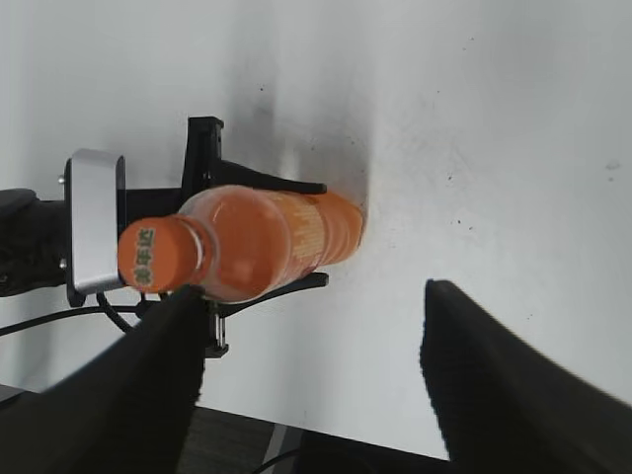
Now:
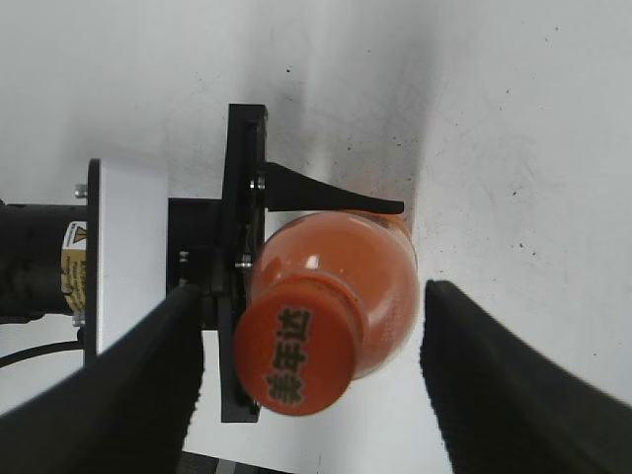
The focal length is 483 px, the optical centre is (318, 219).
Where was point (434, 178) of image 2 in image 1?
[383, 168]
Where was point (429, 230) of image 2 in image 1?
[381, 213]
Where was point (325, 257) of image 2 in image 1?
[205, 210]
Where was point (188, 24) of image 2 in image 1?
[185, 59]
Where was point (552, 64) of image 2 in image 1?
[473, 65]
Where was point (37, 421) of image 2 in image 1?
on the gripper
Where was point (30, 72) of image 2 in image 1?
[73, 107]
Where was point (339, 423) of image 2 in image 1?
[318, 382]
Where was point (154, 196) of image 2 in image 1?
[108, 180]
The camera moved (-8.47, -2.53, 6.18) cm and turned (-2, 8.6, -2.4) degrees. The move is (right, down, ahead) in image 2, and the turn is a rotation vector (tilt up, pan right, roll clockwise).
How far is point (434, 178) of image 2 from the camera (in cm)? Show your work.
Same point in image 1: (383, 168)
Lens distortion: small
Corrected for the turn = (383, 168) rotated by (2, -8.6, 2.4) degrees = (313, 153)
Parallax in x = 313 - 434 = -121 px
Pixels from centre = 313 - 318 = -5 px
Depth = (focal length · move right - pixels from centre · move ahead) / parallax = (483 · (-8.47) - (-5) · 6.18) / (-121) = (-4091.01 - (-30.9)) / (-121) = -4060.11 / (-121) = 33.6 cm
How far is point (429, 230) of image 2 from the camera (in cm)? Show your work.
Same point in image 1: (381, 213)
Lens distortion: small
Corrected for the turn = (381, 213) rotated by (2, -8.6, 2.4) degrees = (309, 197)
Parallax in x = 309 - 429 = -120 px
Pixels from centre = 309 - 318 = -9 px
Depth = (focal length · move right - pixels from centre · move ahead) / parallax = (483 · (-8.47) - (-9) · 6.18) / (-120) = (-4091.01 - (-55.62)) / (-120) = -4035.39 / (-120) = 33.6 cm
